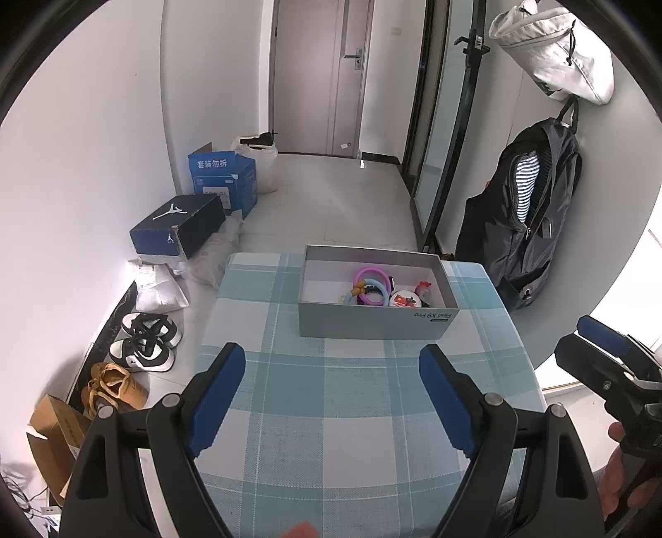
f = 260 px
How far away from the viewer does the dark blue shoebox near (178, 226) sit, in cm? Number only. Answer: 72.7
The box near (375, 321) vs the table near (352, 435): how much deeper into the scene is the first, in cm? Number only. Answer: 5.5
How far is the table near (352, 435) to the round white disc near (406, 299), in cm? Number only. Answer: 18.1
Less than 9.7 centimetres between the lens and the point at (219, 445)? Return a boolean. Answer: False
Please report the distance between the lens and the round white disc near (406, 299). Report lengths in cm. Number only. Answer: 32.0
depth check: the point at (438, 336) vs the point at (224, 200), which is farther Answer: point at (224, 200)
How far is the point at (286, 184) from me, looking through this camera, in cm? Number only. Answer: 160.1
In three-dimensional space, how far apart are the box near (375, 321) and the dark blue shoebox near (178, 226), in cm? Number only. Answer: 75.3
